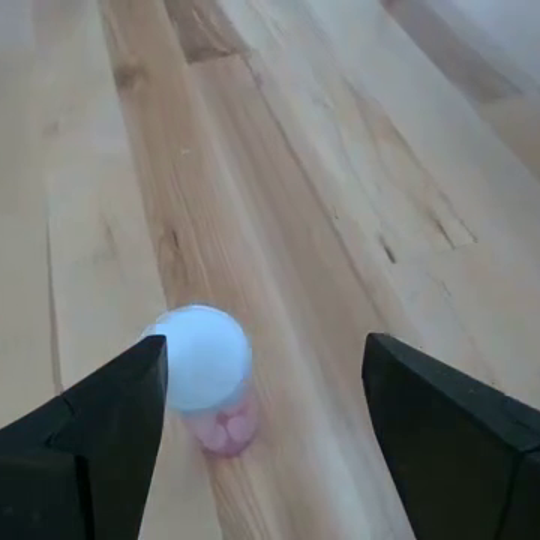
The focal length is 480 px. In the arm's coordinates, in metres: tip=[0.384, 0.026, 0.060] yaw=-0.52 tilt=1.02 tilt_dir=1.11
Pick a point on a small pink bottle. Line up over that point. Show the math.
Small pink bottle: at (203, 393)
Spot straight below the gripper: (272, 443)
Offset right in the image ≈ -0.016 m
Offset up in the image ≈ -0.008 m, ignoring height (the point only appears above the landing spot because of the viewpoint)
Image right, in the arm's axes = (cos(yaw), sin(yaw)) = (cos(-0.52), sin(-0.52)) = (0.868, -0.497)
Image up, in the arm's axes = (-sin(yaw), cos(yaw)) = (0.497, 0.868)
Move = offset right × image right + offset up × image up = -0.016 × (0.868, -0.497) + (-0.008) × (0.497, 0.868) = (-0.018, 0.001) m
New position = tip + move = (0.384, 0.026) + (-0.018, 0.001) = (0.366, 0.027) m
Distance to move = √((-0.018)² + 0.001²) = 0.018 m
Lined up to begin with (within 0.02 m)? 0.018 < 0.02, so yes
